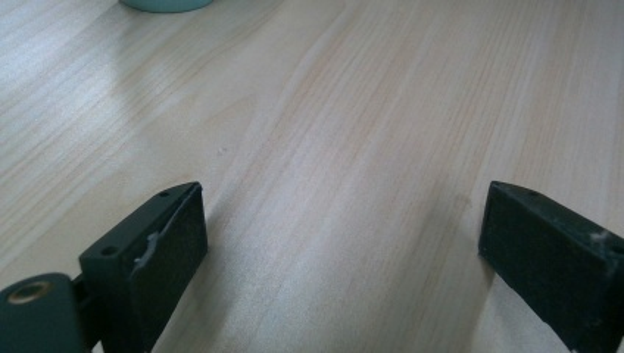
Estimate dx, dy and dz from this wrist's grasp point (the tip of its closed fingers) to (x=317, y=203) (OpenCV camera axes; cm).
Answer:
(-0.8, 0.2, -0.4)

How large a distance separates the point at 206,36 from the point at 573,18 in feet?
0.585

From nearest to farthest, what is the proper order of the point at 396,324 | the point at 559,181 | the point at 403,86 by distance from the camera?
1. the point at 396,324
2. the point at 559,181
3. the point at 403,86

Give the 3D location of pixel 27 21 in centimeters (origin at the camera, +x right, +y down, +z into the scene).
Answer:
(-13.6, -7.4, 15.1)

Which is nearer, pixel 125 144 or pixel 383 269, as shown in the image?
pixel 383 269

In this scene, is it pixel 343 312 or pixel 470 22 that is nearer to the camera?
pixel 343 312

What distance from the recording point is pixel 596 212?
0.355 ft

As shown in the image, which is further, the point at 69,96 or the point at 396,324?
the point at 69,96

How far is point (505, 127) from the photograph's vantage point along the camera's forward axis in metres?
0.125

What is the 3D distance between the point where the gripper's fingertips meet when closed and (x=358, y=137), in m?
0.026

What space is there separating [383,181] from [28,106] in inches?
5.66

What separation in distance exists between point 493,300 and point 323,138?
7.7 centimetres

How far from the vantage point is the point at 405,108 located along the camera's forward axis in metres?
0.129

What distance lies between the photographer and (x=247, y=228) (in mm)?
105

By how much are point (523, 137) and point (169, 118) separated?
138mm

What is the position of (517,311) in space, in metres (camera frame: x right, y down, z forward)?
(0.061, 0.040, 0.094)

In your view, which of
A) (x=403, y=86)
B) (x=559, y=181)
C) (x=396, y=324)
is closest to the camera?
(x=396, y=324)

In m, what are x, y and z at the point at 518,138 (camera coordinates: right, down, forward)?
(0.080, -0.015, 0.123)

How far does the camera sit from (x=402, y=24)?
15.4 cm

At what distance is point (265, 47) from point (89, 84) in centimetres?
7.7

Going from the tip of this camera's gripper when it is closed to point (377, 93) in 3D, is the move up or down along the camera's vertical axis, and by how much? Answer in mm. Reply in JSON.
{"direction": "up", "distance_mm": 42}

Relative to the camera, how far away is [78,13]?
15.4 centimetres

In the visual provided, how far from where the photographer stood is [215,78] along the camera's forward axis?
136 mm

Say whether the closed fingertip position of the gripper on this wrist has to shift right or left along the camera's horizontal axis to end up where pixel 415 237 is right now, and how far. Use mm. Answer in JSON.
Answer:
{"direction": "right", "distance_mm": 24}

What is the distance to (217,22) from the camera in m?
0.153

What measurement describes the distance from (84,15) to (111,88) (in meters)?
0.054

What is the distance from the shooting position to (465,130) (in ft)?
0.408
